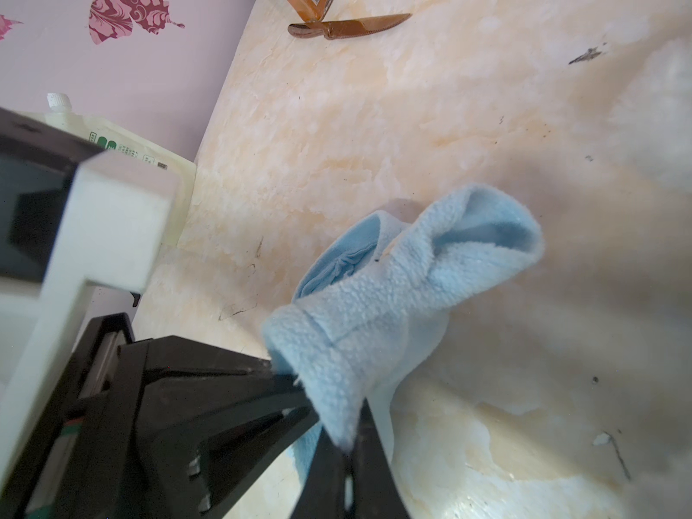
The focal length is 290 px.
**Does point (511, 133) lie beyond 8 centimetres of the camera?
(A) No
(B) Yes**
B

